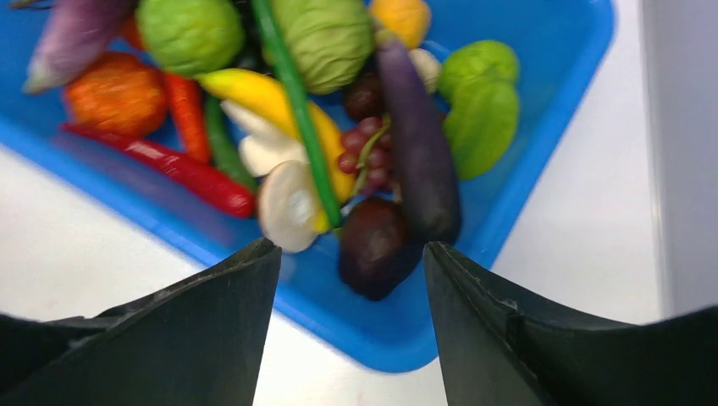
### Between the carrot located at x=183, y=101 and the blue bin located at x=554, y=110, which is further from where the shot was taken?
The carrot.

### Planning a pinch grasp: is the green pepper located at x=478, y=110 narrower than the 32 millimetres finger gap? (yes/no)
No.

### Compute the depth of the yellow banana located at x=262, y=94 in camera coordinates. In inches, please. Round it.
11 inches.

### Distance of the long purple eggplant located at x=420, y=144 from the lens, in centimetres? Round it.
27 centimetres.

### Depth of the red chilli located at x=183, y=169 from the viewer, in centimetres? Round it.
31 centimetres.

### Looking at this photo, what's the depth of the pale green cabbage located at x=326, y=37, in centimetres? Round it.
28 centimetres.

